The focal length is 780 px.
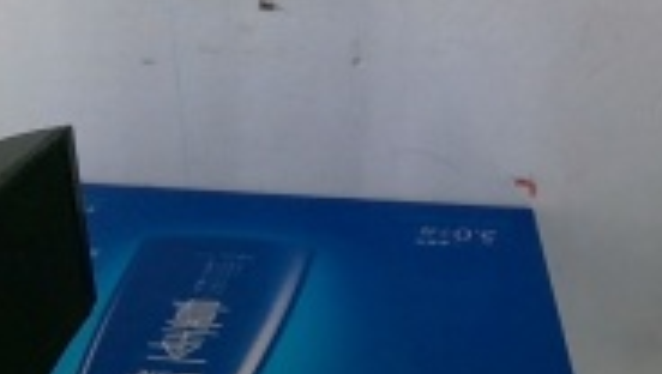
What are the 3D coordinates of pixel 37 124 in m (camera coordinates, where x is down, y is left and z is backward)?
(-0.028, 0.129, -0.354)

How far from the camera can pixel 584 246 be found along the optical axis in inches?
13.86

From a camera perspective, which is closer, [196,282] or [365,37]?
[196,282]

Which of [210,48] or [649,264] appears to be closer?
[210,48]

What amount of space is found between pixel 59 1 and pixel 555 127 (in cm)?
21.6

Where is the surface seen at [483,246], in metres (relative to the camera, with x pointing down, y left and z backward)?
(0.024, -0.062, -0.315)

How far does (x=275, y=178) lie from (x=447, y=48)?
0.097 meters

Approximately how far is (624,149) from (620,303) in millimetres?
80

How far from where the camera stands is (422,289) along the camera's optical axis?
286 mm

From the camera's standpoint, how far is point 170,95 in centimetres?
34.2

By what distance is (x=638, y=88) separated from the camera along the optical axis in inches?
12.52

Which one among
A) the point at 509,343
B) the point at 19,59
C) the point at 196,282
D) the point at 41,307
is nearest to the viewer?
the point at 41,307

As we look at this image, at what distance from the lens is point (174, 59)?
13.17 inches

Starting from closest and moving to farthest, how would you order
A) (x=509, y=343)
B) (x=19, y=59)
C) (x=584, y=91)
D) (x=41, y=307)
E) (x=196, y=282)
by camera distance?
(x=41, y=307) < (x=509, y=343) < (x=196, y=282) < (x=584, y=91) < (x=19, y=59)

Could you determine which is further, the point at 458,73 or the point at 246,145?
the point at 246,145

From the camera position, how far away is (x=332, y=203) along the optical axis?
34.8cm

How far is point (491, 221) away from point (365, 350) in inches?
4.19

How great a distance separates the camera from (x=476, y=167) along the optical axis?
34.1 cm

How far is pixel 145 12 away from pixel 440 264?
15.9cm

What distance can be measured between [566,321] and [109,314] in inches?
8.35

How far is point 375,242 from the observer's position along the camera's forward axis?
0.317 m

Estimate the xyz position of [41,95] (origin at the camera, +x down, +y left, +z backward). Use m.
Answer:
(-0.040, 0.125, -0.348)

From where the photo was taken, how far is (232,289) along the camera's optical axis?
28.7 cm
